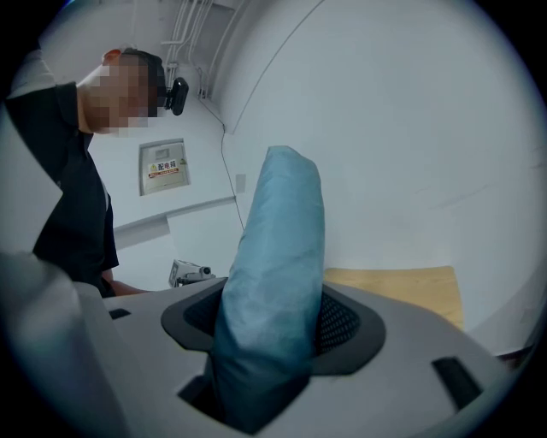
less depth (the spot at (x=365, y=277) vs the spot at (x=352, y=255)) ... spot at (x=365, y=277)
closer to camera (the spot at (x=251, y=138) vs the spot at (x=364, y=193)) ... spot at (x=364, y=193)
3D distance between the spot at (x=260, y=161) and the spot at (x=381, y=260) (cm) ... 99
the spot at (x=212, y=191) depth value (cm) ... 112
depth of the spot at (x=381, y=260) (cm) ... 47
